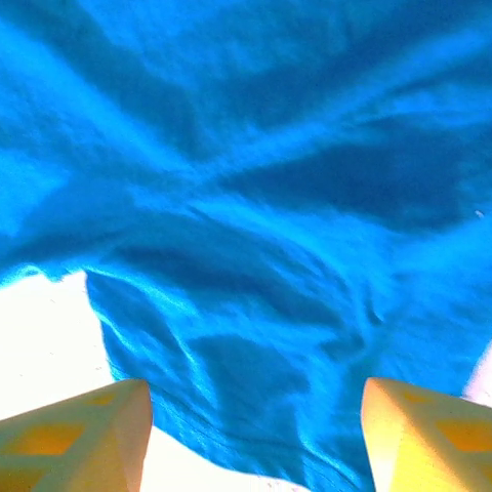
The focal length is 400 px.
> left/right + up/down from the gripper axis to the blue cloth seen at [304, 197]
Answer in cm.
1.8 cm right and 2.5 cm up
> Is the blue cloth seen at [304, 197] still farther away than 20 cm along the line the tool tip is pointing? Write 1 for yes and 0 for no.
0
